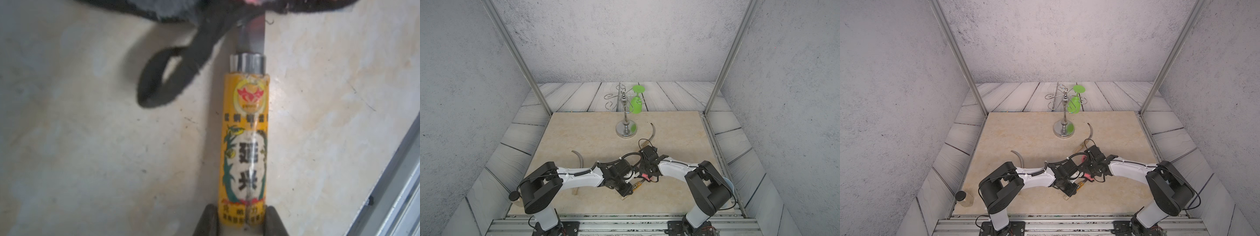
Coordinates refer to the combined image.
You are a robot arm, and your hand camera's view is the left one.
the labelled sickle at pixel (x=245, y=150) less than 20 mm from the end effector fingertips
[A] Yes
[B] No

B

